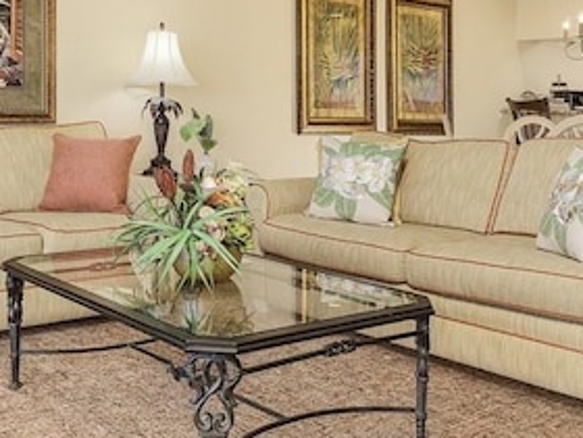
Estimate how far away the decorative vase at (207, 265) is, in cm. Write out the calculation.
Opposite edges: (173, 265), (240, 265)
Physical size ≈ 20.3 cm
Size in the image = 240 - 173 = 67 px
Focal length ≈ 790 px
Depth = focal length * physical size / size in the image = 790 * 20.3 / 67 = 239.4 cm
